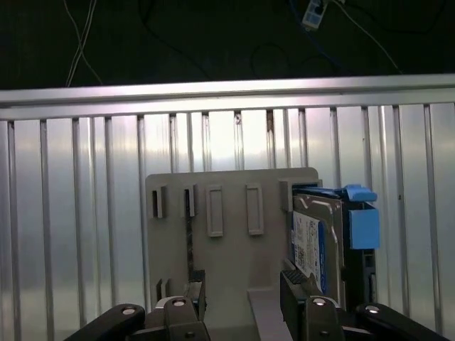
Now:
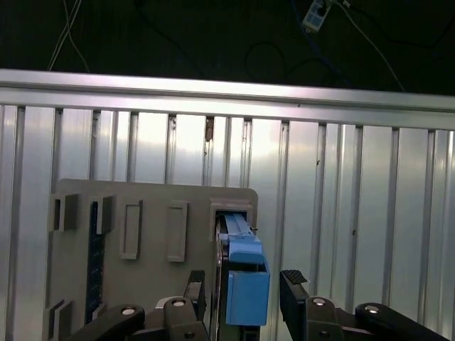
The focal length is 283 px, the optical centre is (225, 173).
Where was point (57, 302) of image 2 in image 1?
[158, 280]
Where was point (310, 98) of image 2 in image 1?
[352, 86]
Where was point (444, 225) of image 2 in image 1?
out of view
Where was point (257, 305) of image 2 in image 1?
[372, 233]
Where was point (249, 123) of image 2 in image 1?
[302, 112]
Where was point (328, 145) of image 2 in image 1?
[371, 125]
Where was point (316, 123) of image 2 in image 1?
[359, 107]
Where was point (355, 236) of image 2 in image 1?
[401, 200]
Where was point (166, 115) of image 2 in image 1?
[232, 112]
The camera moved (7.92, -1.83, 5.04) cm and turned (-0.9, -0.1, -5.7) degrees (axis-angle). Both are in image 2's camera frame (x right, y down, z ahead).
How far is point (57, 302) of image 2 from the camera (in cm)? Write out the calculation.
Match in image 1: (158, 280)
Lens distortion: small
Corrected for the turn = (158, 280) rotated by (0.9, 0.1, 5.7) degrees = (149, 268)
Parallax in x = 149 - 57 = 92 px
Pixels from centre = 149 - 225 = -76 px
Depth = (focal length * move right - pixels from centre * move ahead) / parallax = (283 * 7.92 - (-76) * 5.04) / 92 = (2241.36 - (-383.04)) / 92 = 2624.4 / 92 = 28.5 cm
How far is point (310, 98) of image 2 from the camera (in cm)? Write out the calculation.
Match in image 1: (352, 86)
Lens distortion: small
Corrected for the turn = (352, 86) rotated by (0.9, 0.1, 5.7) degrees = (361, 94)
Parallax in x = 361 - 310 = 51 px
Pixels from centre = 361 - 225 = 136 px
Depth = (focal length * move right - pixels from centre * move ahead) / parallax = (283 * 7.92 - 136 * 5.04) / 51 = (2241.36 - 685.44) / 51 = 1555.92 / 51 = 30.5 cm
